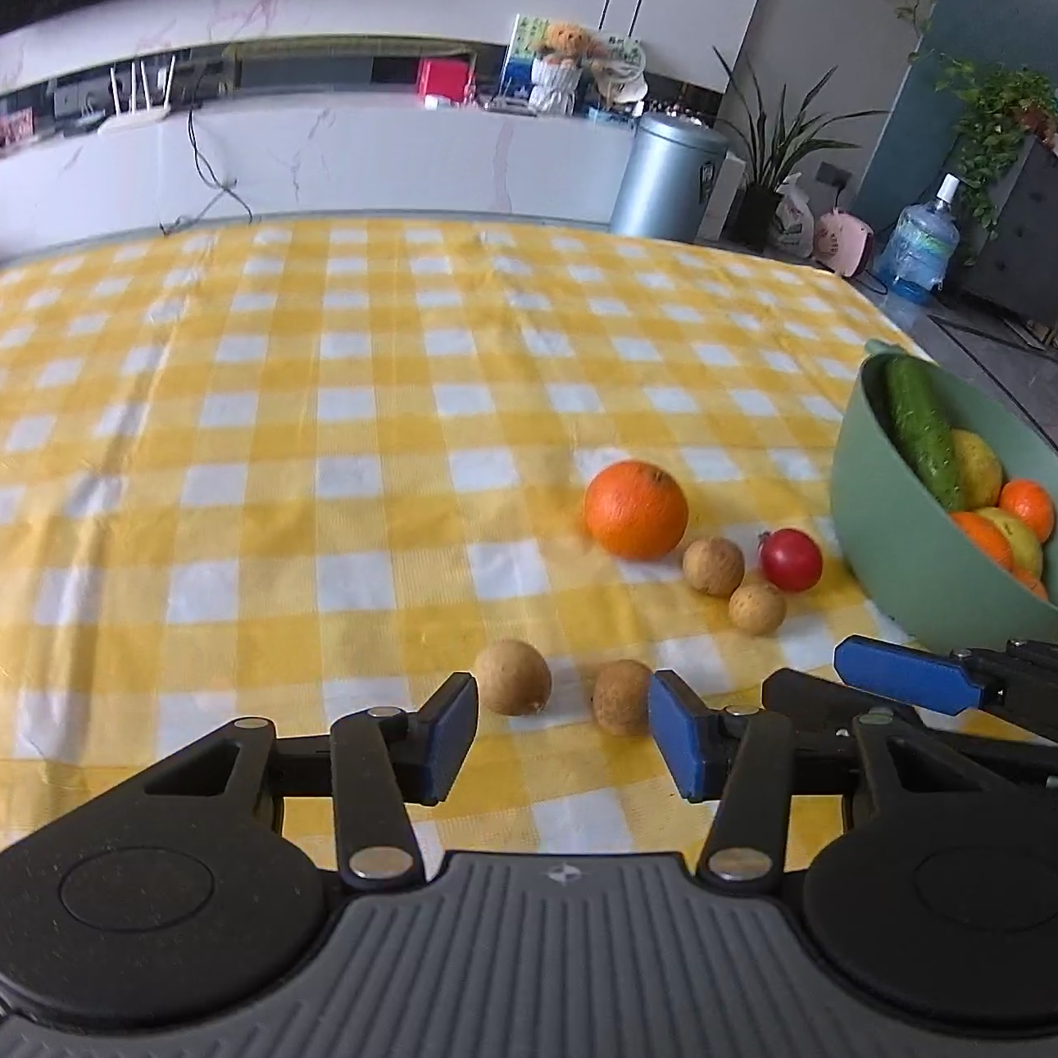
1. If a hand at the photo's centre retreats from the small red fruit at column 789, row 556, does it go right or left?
Left
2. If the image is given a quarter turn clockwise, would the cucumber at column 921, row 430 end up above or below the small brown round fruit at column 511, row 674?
Below
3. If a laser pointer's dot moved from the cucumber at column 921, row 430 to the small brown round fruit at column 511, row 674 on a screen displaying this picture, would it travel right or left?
Left
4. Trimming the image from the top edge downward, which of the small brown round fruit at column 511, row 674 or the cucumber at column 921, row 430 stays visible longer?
The small brown round fruit
